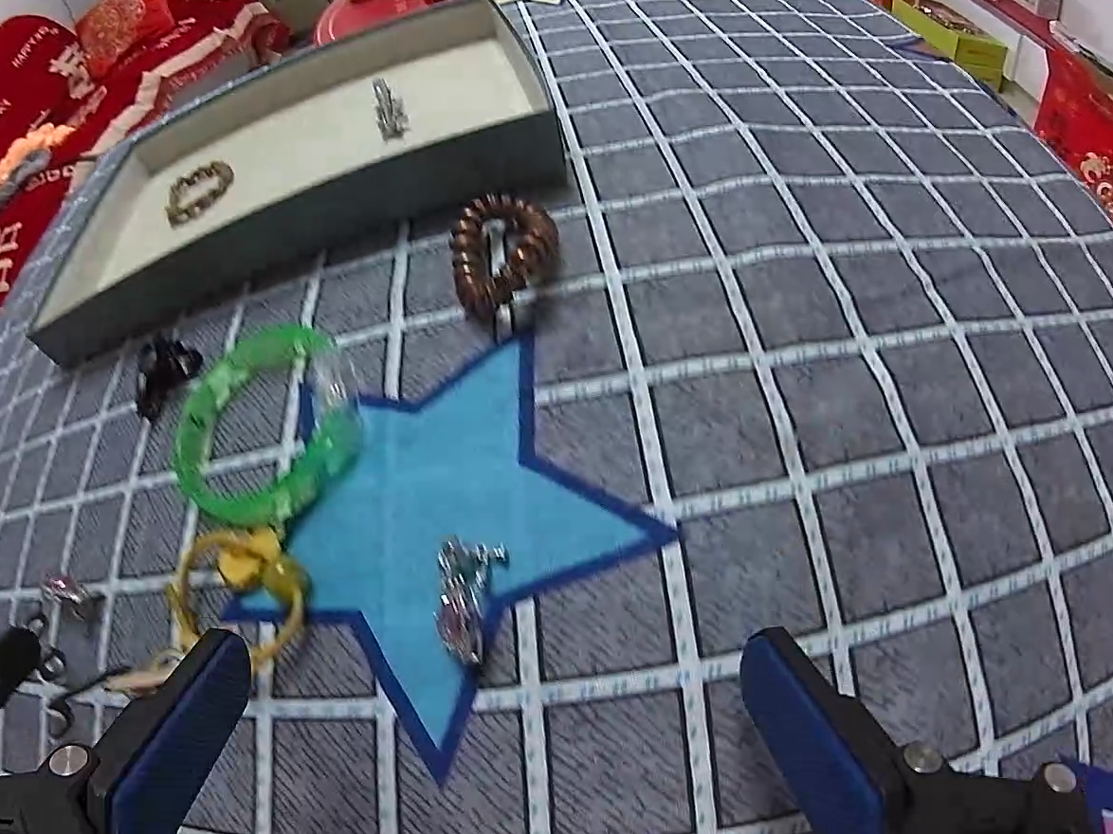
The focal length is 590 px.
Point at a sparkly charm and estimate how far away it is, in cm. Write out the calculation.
Pixel: (464, 568)
Edge pixels: (449, 651), (476, 546)
Size in the image = √((476 - 449)² + (651 - 546)²) = 108 px
Physical size ≈ 2.9 cm
Distance = focal length × physical size / size in the image = 590 × 2.9 / 108 = 15.8 cm
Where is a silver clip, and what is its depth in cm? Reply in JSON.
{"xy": [391, 110], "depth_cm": 28.1}
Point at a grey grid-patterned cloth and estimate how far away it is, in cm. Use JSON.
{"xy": [838, 324], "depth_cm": 16.4}
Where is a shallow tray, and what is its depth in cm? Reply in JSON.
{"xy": [301, 135], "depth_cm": 30.6}
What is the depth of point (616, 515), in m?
0.155
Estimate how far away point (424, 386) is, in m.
0.191
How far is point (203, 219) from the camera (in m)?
0.288
